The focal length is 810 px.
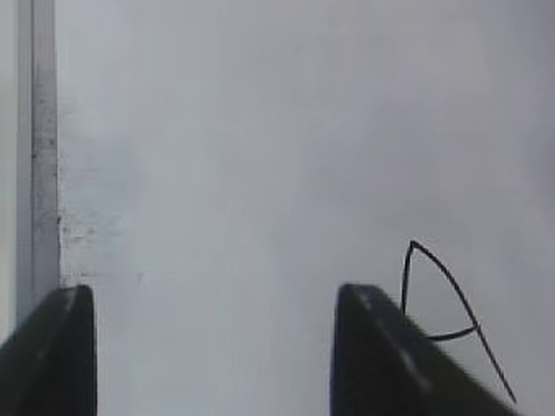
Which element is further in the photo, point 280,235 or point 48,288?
point 280,235

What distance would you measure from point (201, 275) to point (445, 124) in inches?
6.06

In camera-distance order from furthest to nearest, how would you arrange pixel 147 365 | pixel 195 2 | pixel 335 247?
1. pixel 195 2
2. pixel 335 247
3. pixel 147 365

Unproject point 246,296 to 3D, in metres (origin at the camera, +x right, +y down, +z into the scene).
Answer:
(-0.013, 0.037, 0.343)

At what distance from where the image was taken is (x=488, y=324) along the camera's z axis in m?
0.37

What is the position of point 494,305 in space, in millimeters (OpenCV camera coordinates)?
(95, 42, 375)

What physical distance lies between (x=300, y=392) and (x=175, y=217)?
88mm

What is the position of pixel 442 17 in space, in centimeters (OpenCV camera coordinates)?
(9.0, -10.5, 44.8)

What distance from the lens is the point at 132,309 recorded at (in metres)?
0.33

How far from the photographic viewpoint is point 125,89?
0.37 metres

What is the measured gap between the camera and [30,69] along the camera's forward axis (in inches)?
14.28

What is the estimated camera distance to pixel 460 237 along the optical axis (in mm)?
386

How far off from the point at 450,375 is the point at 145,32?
32.3cm

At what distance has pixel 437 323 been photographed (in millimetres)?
363

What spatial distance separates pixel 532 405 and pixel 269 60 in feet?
0.64

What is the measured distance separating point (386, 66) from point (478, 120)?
0.176 ft

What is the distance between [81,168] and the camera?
0.35 m

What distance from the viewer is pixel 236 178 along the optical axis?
1.203 feet

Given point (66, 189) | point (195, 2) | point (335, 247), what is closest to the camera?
point (66, 189)

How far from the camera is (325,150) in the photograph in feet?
1.27

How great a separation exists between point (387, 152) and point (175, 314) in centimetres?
13.5

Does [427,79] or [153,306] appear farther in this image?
[427,79]
